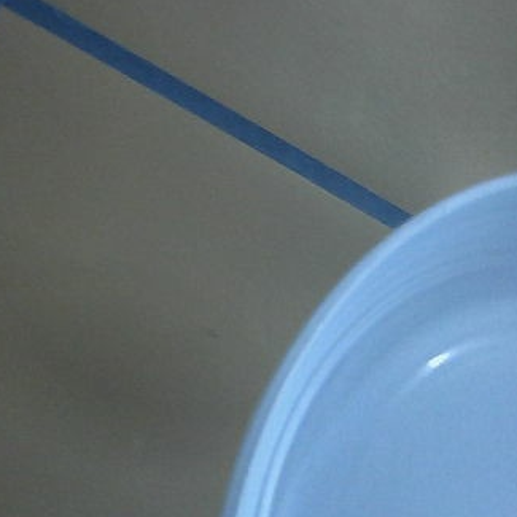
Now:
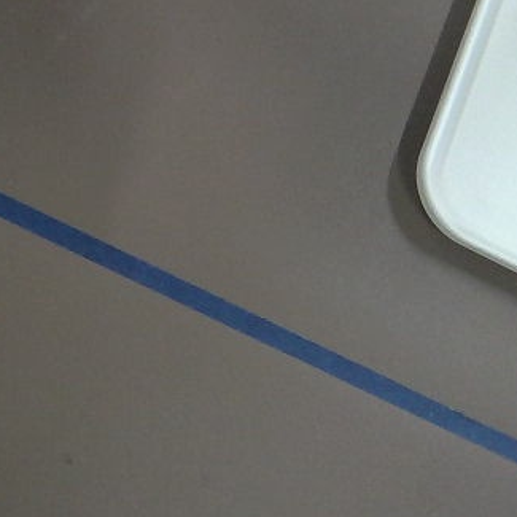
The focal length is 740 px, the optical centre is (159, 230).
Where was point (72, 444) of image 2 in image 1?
[225, 330]
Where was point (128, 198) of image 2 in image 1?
[283, 87]
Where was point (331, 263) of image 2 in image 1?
[466, 166]
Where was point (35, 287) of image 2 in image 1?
[193, 173]
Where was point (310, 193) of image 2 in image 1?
[452, 95]
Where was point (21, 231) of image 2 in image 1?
[180, 114]
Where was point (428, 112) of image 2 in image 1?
out of view
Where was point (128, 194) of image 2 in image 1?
[283, 83]
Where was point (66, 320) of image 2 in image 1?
[221, 208]
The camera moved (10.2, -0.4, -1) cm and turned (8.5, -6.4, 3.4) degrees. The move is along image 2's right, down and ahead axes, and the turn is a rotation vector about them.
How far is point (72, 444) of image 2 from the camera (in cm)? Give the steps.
Match in image 1: (225, 330)
Lens distortion: small
Corrected for the turn = (225, 330) rotated by (-8.5, 6.4, -3.4) degrees = (323, 441)
Parallax in x = 323 − 72 = 251 px
Pixels from centre = 323 − 159 = 164 px
Depth = (focal length × move right − pixels from centre × move ahead) / parallax = (740 × 10.2 − 164 × (-1)) / 251 = (7548 − (-164)) / 251 = 7712 / 251 = 30.7 cm
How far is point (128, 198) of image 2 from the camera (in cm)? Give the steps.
Match in image 1: (283, 87)
Lens distortion: small
Corrected for the turn = (283, 87) rotated by (-8.5, 6.4, -3.4) degrees = (361, 187)
Parallax in x = 361 − 128 = 233 px
Pixels from centre = 361 − 159 = 202 px
Depth = (focal length × move right − pixels from centre × move ahead) / parallax = (740 × 10.2 − 202 × (-1)) / 233 = (7548 − (-202)) / 233 = 7750 / 233 = 33.3 cm
